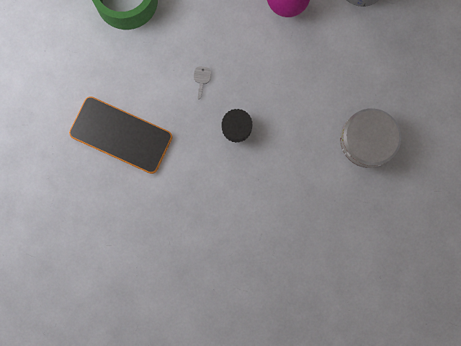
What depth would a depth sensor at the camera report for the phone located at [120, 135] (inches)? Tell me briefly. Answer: Close to 37 in.
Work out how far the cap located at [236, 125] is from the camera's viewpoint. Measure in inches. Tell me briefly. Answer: 36 in or so.
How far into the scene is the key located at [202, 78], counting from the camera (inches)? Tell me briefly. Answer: Depth: 37 in.
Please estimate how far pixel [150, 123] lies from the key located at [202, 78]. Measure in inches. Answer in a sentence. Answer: I get 4 in.
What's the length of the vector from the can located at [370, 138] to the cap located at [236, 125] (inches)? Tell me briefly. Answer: Around 8 in, point to point.
